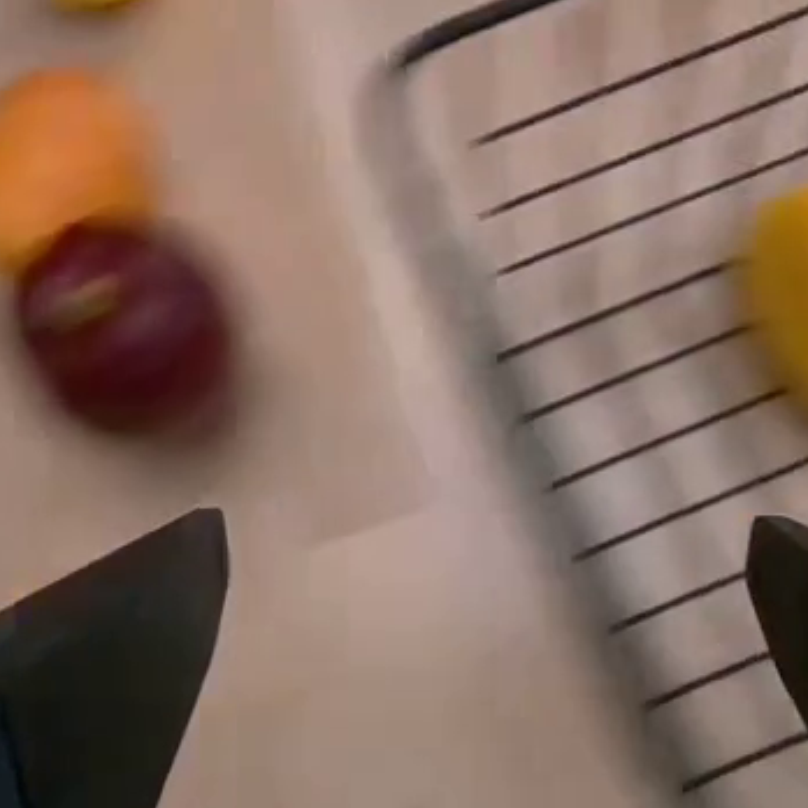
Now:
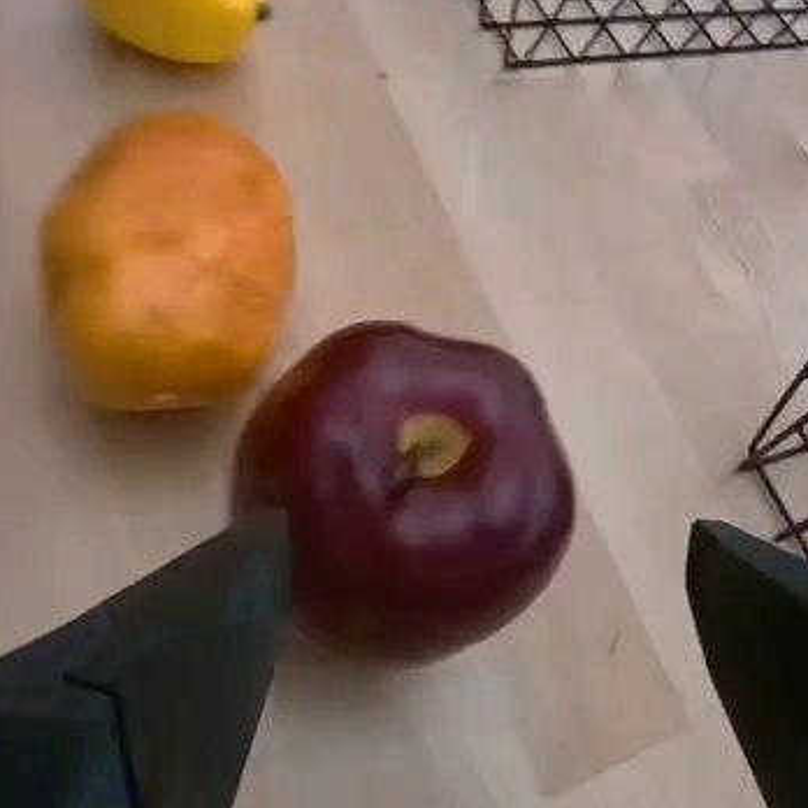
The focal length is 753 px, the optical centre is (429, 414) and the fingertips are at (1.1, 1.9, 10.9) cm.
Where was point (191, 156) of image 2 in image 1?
[37, 104]
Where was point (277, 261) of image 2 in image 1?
[106, 169]
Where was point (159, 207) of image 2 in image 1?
[12, 147]
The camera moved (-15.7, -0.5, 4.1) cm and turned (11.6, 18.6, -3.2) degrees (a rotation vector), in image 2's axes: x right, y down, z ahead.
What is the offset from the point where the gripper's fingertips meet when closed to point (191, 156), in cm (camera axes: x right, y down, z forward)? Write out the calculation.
Same point in image 1: (37, 104)
Lens distortion: small
Without the rotation = (37, 104) rotated by (-11.6, -18.6, 3.2) degrees = (-284, 184)
Disparity in x = -284 - 191 = -475 px
Pixels from centre = -284 - 429 = -713 px
Depth = (focal length * move right - pixels from centre * move ahead) / disparity = (753 * (-15.7) - (-713) * 4.1) / (-475) = (-11822.1 - (-2923.3)) / (-475) = -8898.8 / (-475) = 18.7 cm
Right of the camera = (x - centre x) * depth / focal length = (191 - 429) * 18.7 / 753 = -5.9 cm
Down from the camera = (y - centre y) * depth / focal length = (156 - 414) * 18.7 / 753 = -6.4 cm
From the fingertips = (right, down, depth) - fingertips = (-5.9, -6.4, 18.7) - (1.1, 1.9, 10.9) = (-7.0, -8.3, 7.8) cm
Between the fingers? no
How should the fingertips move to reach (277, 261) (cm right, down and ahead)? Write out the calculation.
Same point in image 1: (106, 169)
Lens distortion: small
Without the rotation = (106, 169) rotated by (-11.6, -18.6, 3.2) degrees = (-201, 268)
Disparity in x = -201 - 277 = -478 px
Pixels from centre = -201 - 429 = -630 px
Depth = (focal length * move right - pixels from centre * move ahead) / disparity = (753 * (-15.7) - (-630) * 4.1) / (-478) = (-11822.1 - (-2583)) / (-478) = -9239.1 / (-478) = 19.3 cm
Right of the camera = (x - centre x) * depth / focal length = (277 - 429) * 19.3 / 753 = -3.9 cm
Down from the camera = (y - centre y) * depth / focal length = (261 - 414) * 19.3 / 753 = -3.9 cm
From the fingertips = (right, down, depth) - fingertips = (-3.9, -3.9, 19.3) - (1.1, 1.9, 10.9) = (-5.0, -5.8, 8.4) cm
Between the fingers? no
